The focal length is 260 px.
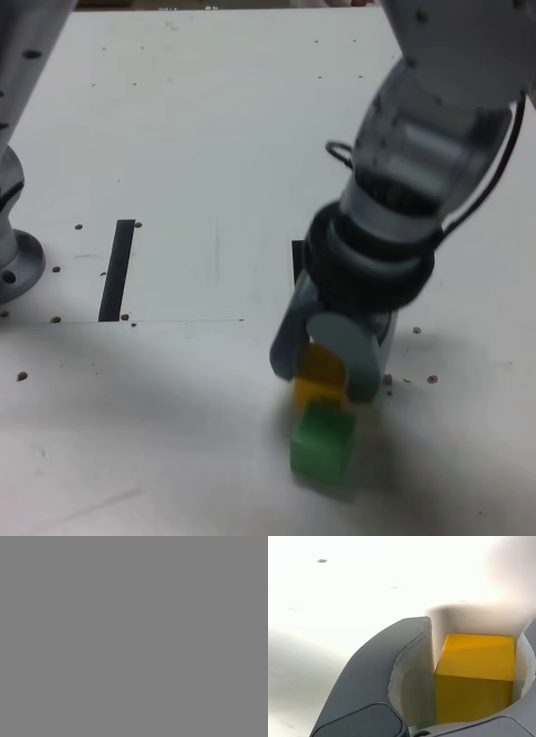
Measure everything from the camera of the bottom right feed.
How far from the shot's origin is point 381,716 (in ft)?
0.24

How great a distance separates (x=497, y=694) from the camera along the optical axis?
4.62 inches

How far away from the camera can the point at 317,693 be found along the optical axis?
24.9 cm

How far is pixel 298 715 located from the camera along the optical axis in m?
0.28

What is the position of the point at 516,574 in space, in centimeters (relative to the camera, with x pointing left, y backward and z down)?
(-6.0, -13.3, -3.2)

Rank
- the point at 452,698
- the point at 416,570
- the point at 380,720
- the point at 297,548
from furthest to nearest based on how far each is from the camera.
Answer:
the point at 297,548 → the point at 416,570 → the point at 452,698 → the point at 380,720

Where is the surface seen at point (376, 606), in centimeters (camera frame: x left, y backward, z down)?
(1.6, -17.5, -1.9)

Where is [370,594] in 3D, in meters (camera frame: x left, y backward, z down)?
(0.020, -0.172, -0.027)

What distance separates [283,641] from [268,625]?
1.7 cm

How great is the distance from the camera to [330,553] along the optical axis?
6.57 inches

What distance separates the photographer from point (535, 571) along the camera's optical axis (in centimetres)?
12.9

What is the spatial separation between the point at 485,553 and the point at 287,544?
122 millimetres

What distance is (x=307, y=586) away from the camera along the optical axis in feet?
0.61

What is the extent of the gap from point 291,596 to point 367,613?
0.06 metres

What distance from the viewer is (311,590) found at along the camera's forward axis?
0.19 m

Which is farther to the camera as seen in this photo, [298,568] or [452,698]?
[298,568]

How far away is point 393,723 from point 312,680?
0.618 ft

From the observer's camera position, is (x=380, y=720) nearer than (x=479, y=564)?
Yes

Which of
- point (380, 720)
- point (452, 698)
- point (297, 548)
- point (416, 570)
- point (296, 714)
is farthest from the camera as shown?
point (296, 714)

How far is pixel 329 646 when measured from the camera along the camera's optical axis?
0.690 feet

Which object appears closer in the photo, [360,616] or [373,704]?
[373,704]

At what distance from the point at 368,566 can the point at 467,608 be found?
2.52 inches
